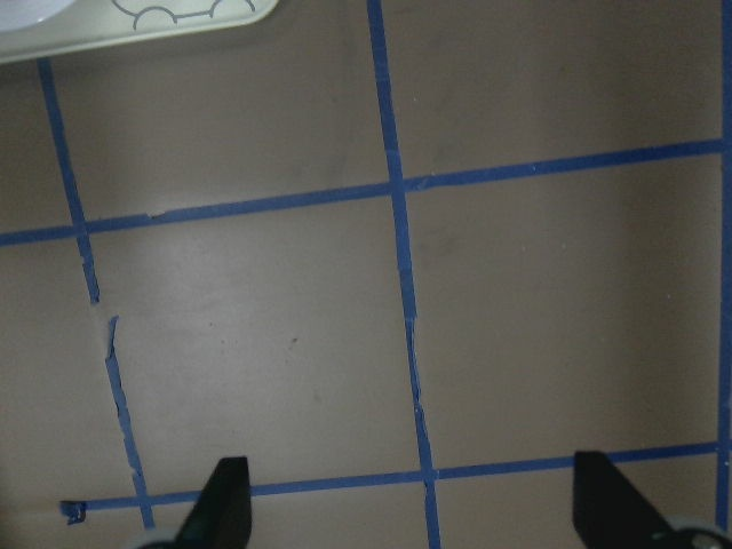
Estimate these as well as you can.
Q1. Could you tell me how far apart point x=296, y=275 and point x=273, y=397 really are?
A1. Somewhere around 103 millimeters.

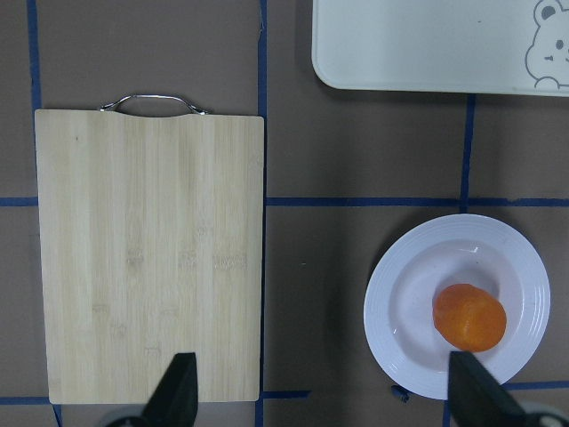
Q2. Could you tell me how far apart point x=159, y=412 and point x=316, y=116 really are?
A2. Somewhere around 397 millimeters.

